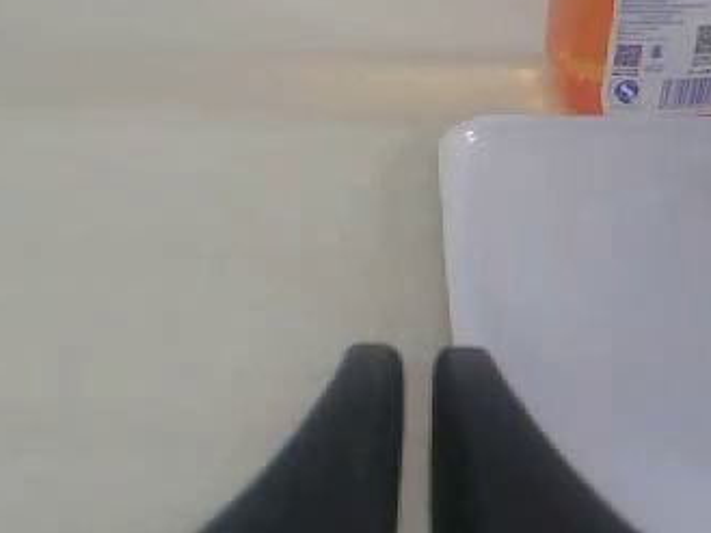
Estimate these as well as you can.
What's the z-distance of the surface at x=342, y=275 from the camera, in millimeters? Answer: approx. 403 millimeters
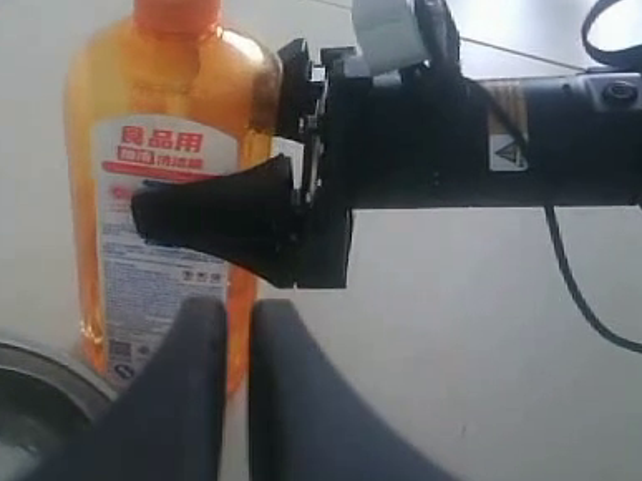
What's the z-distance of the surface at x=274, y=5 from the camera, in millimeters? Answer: approx. 770 millimeters
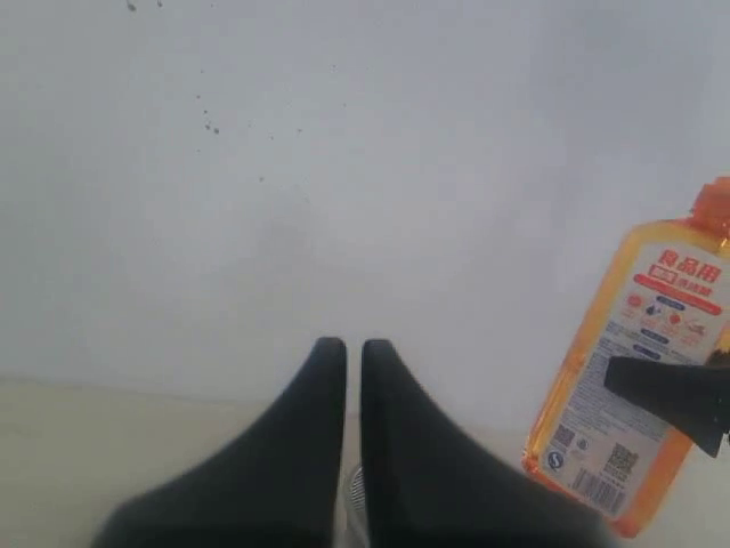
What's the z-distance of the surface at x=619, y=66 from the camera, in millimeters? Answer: approx. 698 millimeters
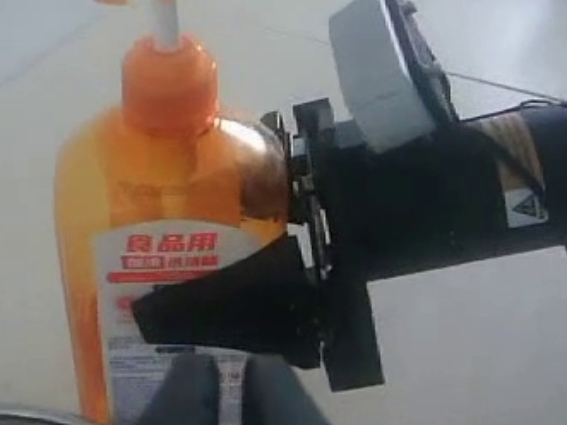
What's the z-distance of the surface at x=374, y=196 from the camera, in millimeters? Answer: approx. 304 millimeters
